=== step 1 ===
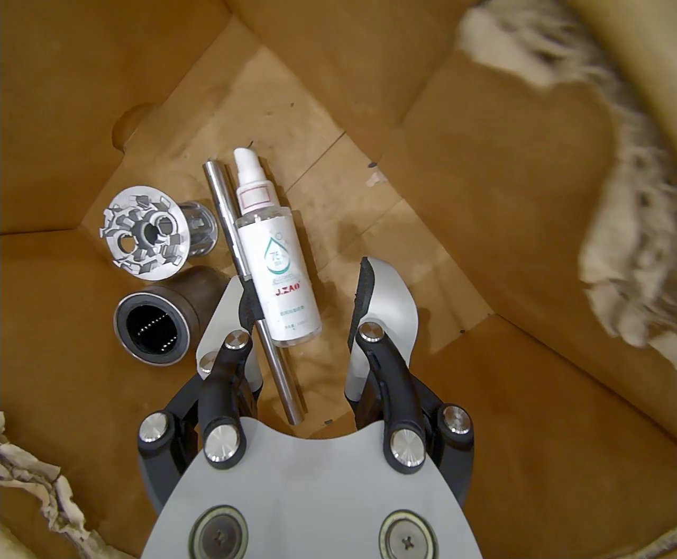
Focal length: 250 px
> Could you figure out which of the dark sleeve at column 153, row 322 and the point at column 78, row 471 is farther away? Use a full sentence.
Seen from the camera, of the dark sleeve at column 153, row 322 and the point at column 78, row 471 the further one is the dark sleeve at column 153, row 322.
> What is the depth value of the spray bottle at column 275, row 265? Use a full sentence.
The photo places the spray bottle at column 275, row 265 at a depth of 16.8 centimeters.
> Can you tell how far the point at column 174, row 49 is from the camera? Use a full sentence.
The point at column 174, row 49 is at a depth of 15.5 centimeters.
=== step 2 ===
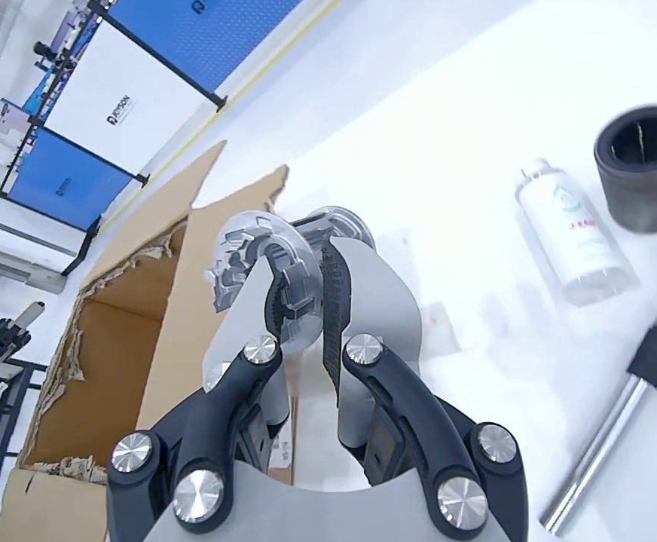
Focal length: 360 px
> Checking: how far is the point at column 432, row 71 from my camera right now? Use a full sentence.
Along the camera's viewing axis, the point at column 432, row 71 is 44.5 centimeters out.
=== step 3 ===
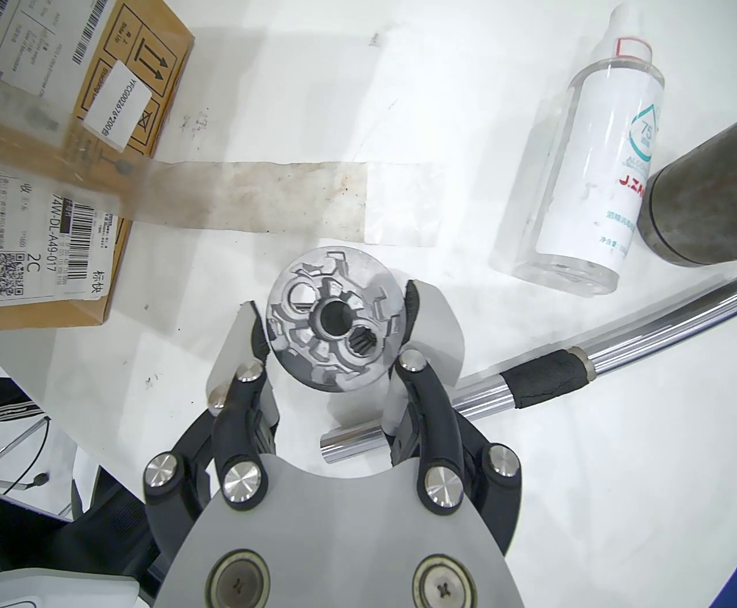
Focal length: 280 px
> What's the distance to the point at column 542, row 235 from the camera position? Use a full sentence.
The distance from the camera to the point at column 542, row 235 is 10.9 centimeters.
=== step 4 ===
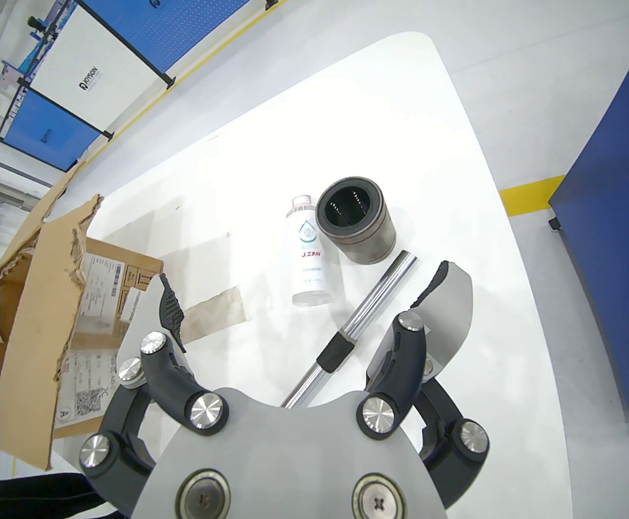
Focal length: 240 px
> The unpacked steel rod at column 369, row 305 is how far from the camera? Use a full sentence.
The distance between the camera and the unpacked steel rod at column 369, row 305 comes out to 20.5 centimeters.
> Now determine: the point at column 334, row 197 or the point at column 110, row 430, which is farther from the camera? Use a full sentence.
Ranking the point at column 334, row 197 and the point at column 110, row 430 by depth, the farther comes out as the point at column 334, row 197.
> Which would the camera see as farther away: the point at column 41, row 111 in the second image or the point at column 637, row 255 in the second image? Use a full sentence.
Of the two, the point at column 41, row 111 in the second image and the point at column 637, row 255 in the second image, the farther is the point at column 41, row 111 in the second image.
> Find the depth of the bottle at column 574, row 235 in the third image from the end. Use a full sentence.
Along the camera's viewing axis, the bottle at column 574, row 235 in the third image from the end is 22.6 centimeters out.
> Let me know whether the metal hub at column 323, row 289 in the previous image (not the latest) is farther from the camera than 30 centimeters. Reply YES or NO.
NO
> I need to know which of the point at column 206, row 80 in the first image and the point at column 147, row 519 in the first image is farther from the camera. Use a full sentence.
For the point at column 206, row 80 in the first image versus the point at column 147, row 519 in the first image, the deeper object is the point at column 206, row 80 in the first image.
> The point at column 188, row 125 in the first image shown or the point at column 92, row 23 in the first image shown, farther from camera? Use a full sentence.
Of the point at column 188, row 125 in the first image shown and the point at column 92, row 23 in the first image shown, the one with the larger depth is the point at column 188, row 125 in the first image shown.
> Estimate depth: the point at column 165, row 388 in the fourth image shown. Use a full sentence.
The range from the camera to the point at column 165, row 388 in the fourth image shown is 6.8 centimeters.
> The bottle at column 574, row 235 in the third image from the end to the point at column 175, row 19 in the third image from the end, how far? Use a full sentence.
The distance from the bottle at column 574, row 235 in the third image from the end to the point at column 175, row 19 in the third image from the end is 324.1 centimeters.
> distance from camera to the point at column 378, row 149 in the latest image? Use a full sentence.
The z-distance from the camera to the point at column 378, row 149 in the latest image is 26.0 centimeters.
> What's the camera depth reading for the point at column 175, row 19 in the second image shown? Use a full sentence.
Relative to the camera, the point at column 175, row 19 in the second image shown sits at a depth of 256.5 centimeters.
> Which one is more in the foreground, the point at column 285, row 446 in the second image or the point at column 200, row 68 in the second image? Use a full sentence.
Of the point at column 285, row 446 in the second image and the point at column 200, row 68 in the second image, the lower depth value goes to the point at column 285, row 446 in the second image.
